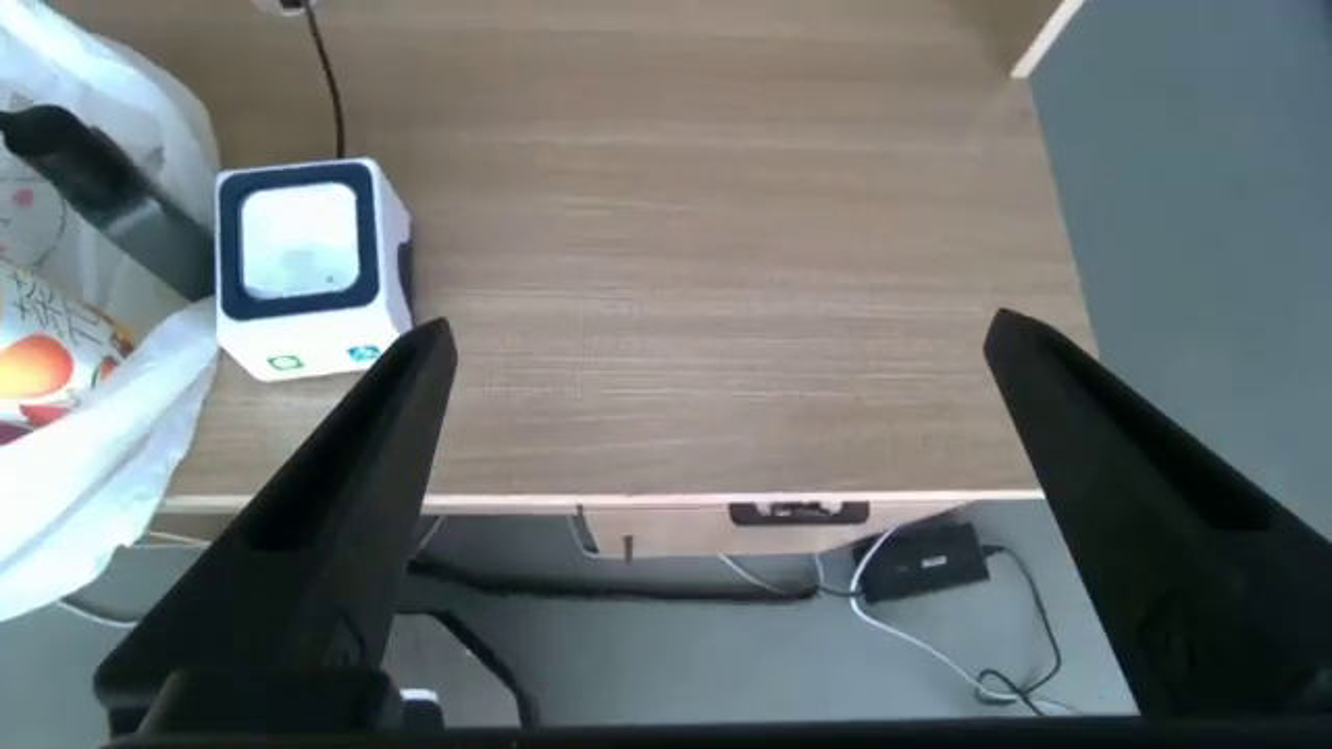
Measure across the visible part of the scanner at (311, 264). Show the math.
Real size: about 12.5 cm
Edge pixels: (307, 162), (317, 374)
Apparent size = sqrt((317 - 307)^2 + (374 - 162)^2) = 212 px
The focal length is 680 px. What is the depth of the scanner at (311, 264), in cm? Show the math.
Distance from the camera = focal length * real size / apparent size = 680 * 12.5 / 212 = 40.1 cm
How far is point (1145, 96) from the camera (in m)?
1.550
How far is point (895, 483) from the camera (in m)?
0.427
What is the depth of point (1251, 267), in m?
1.394
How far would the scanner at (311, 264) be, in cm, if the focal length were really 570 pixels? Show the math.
Distance from the camera = focal length * real size / apparent size = 570 * 12.5 / 212 = 33.6 cm
